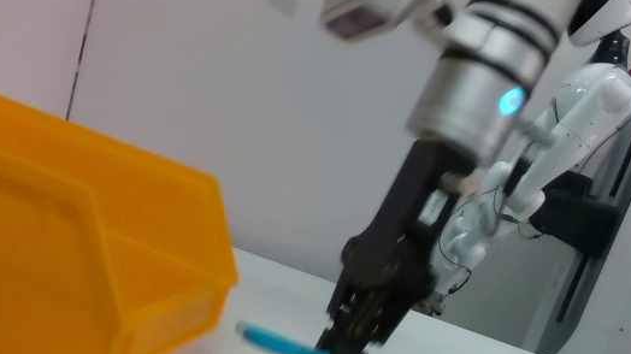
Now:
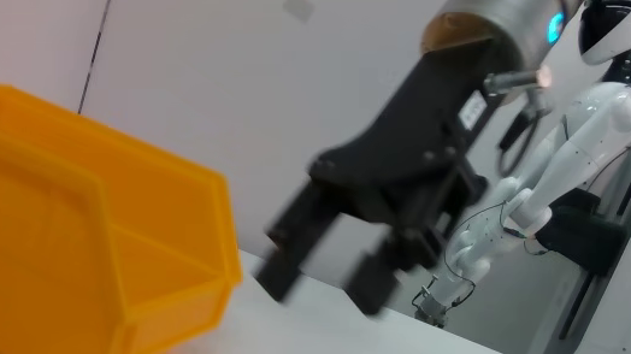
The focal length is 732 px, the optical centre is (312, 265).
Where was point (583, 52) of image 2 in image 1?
[570, 34]
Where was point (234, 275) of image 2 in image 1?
[230, 276]
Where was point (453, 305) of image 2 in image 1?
[450, 292]
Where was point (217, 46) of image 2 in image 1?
[203, 44]
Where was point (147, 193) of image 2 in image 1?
[139, 197]
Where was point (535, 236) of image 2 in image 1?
[529, 220]
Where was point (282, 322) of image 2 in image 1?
[278, 318]
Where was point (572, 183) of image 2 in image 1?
[564, 166]
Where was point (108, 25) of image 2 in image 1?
[94, 28]
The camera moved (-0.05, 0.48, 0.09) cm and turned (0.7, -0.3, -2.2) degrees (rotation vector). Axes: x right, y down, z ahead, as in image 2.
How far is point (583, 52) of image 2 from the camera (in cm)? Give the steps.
In image 1: (570, 34)
Lens distortion: small
With the camera's turn undone = (570, 34) rotated by (-0.7, 0.3, 2.2) degrees = (582, 53)
Parallax in x = 582 - 583 = -1 px, too small to triangulate
Depth ≈ 193.3 cm
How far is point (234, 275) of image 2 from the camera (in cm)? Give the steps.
In image 1: (230, 276)
Lens distortion: small
With the camera's turn undone = (230, 276) rotated by (-0.7, 0.3, 2.2) degrees = (233, 282)
Parallax in y = 282 - 275 = 7 px, too small to triangulate
Depth ≈ 47.8 cm
